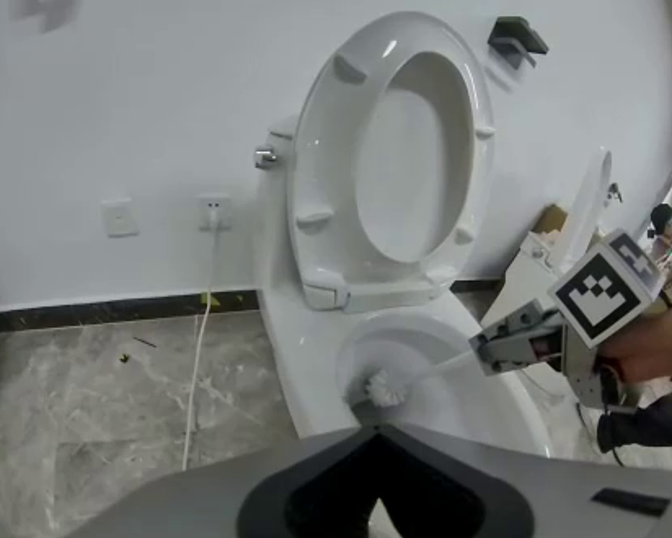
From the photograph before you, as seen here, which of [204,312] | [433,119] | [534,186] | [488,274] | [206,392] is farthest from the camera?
[488,274]

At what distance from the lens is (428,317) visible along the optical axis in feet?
1.37

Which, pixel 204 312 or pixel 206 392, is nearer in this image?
pixel 206 392

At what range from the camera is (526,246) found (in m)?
0.83

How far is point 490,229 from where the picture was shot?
1019 mm

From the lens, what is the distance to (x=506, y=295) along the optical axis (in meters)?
0.92

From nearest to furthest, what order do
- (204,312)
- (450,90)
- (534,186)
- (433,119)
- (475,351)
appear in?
(475,351), (450,90), (433,119), (204,312), (534,186)

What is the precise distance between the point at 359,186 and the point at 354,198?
67 millimetres

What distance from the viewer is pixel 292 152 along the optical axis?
28.0 cm

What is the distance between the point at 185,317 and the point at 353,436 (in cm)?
84.2

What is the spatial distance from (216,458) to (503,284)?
1546mm

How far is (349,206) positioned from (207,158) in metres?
0.43

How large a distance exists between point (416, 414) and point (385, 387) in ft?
0.29

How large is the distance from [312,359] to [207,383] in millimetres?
481

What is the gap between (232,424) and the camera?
51.8cm

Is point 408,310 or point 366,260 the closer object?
point 366,260

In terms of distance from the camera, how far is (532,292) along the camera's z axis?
0.81 metres

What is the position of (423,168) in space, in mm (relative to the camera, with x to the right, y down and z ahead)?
(143, -174, 392)

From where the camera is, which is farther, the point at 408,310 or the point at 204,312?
the point at 204,312

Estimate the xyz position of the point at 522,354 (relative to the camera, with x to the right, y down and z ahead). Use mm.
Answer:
(195, 86, 203)

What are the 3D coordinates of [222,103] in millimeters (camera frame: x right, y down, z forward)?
(-252, -364, 483)

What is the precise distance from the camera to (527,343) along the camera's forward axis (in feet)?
0.64

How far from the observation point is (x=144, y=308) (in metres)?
0.69
